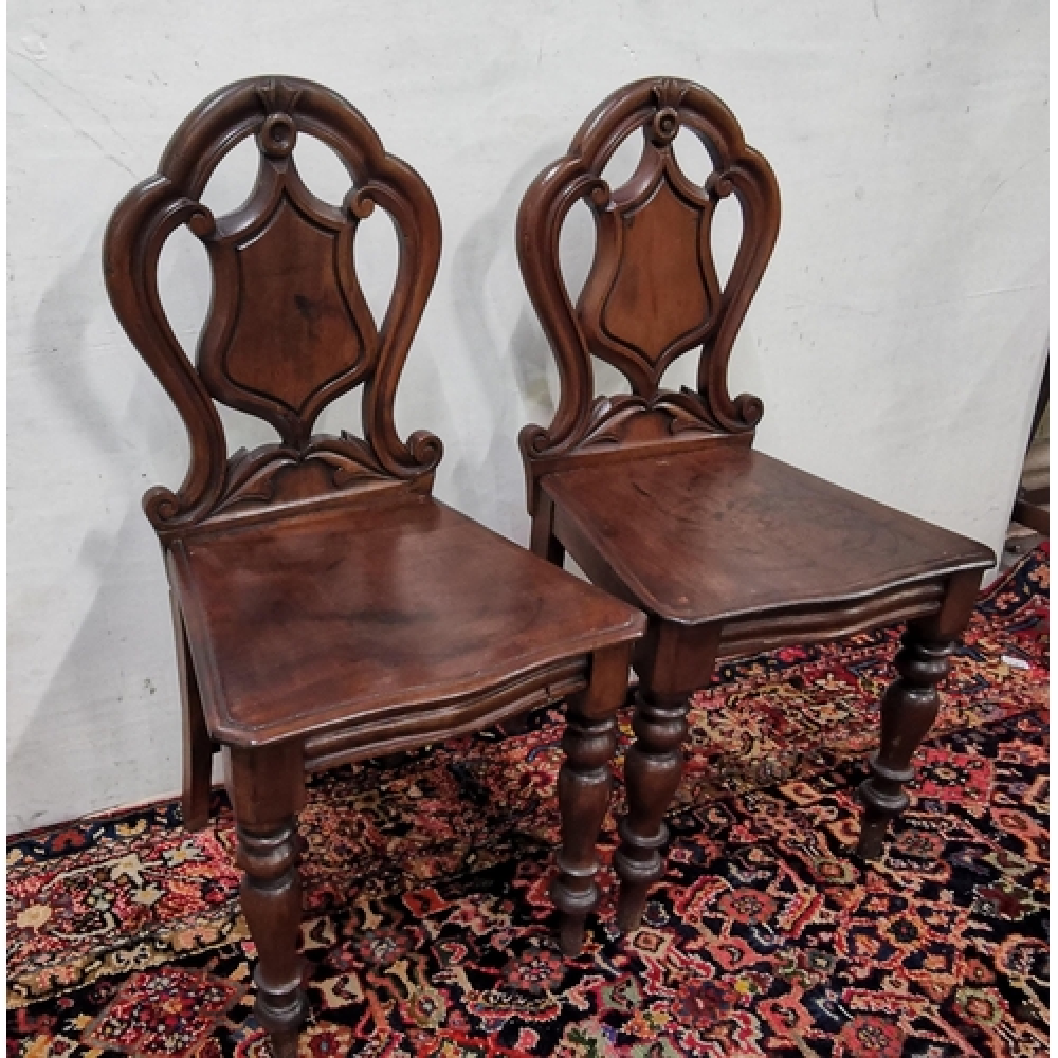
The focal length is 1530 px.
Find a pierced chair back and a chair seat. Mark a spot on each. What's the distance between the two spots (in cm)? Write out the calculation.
Pierced chair back: pixel (278, 307), depth ≈ 159.0 cm
Chair seat: pixel (373, 616), depth ≈ 148.6 cm
Difference in the image plane ≈ 33.3 cm
Depth difference = 159.0 − 148.6 = 10.4 cm
Straight-line distance = √(difference in the image plane² + depth difference²) = √(33.3² + 10.4²) = 34.9 cm
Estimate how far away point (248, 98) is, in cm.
149.6
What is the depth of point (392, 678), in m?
1.404
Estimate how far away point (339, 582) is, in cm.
154.0
